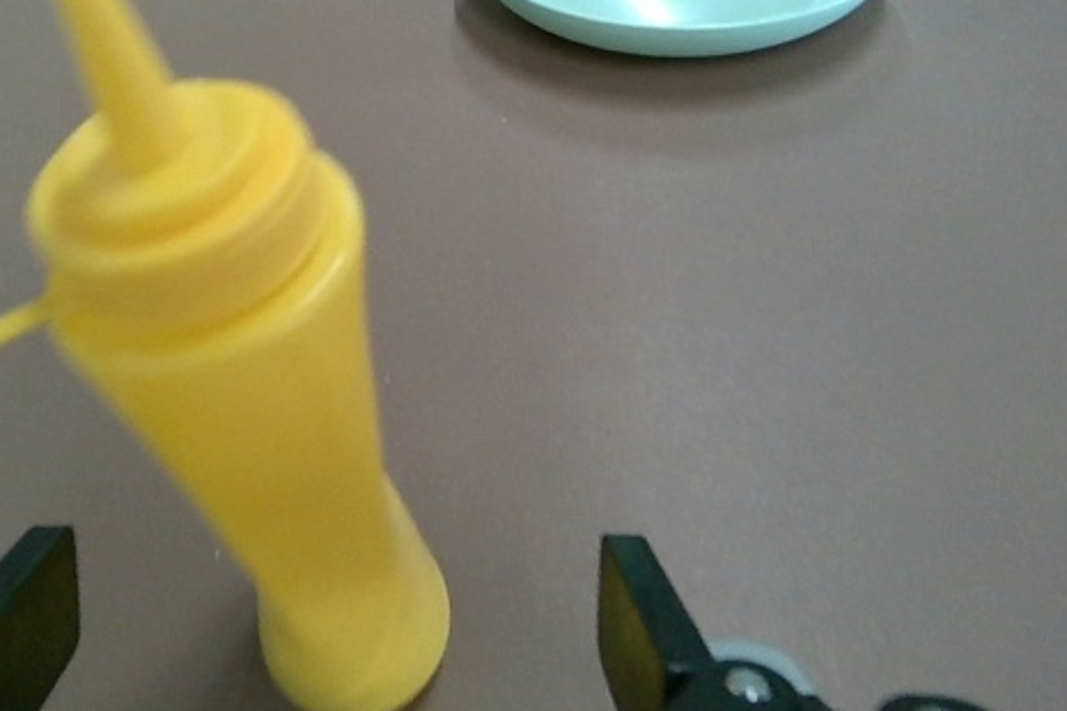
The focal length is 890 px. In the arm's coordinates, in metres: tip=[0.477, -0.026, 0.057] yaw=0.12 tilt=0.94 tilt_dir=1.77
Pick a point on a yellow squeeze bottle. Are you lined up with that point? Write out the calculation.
Yellow squeeze bottle: at (198, 235)
Where the gripper would land if lowered vertically: (346, 551)
Gap right in the image ≈ -0.003 m
Gap up in the image ≈ -0.003 m
Image right, in the arm's axes = (cos(yaw), sin(yaw)) = (cos(0.12), sin(0.12)) = (0.993, 0.120)
Image up, in the arm's axes = (-sin(yaw), cos(yaw)) = (-0.120, 0.993)
Move = gap right × image right + gap up × image up = -0.003 × (0.993, 0.120) + (-0.003) × (-0.120, 0.993) = (-0.003, -0.003) m
Goal = tip + move = (0.477, -0.026) + (-0.003, -0.003) = (0.474, -0.029) m
Distance to move = √((-0.003)² + (-0.003)²) = 0.004 m
Lined up (within 0.02 m)? 0.004 < 0.02, so yes
